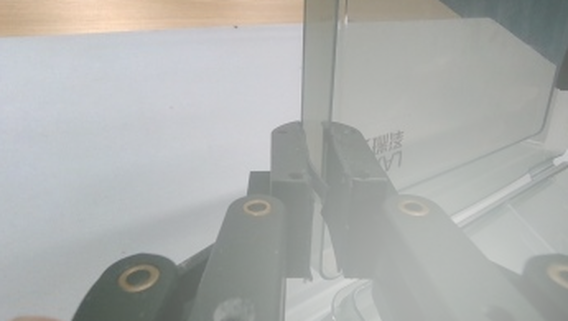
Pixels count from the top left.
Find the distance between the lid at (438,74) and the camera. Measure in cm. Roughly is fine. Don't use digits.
Seventeen centimetres
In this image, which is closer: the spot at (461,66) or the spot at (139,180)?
The spot at (139,180)
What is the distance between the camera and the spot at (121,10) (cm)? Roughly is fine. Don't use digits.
Twenty-six centimetres
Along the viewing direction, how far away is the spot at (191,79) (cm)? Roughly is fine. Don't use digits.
Twenty centimetres
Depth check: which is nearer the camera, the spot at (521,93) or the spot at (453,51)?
The spot at (453,51)
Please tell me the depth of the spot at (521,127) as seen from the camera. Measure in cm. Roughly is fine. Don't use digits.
Twenty-two centimetres
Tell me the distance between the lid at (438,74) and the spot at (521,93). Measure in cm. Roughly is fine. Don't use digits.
Eight centimetres
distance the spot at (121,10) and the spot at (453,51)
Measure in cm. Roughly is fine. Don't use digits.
Twenty-three centimetres
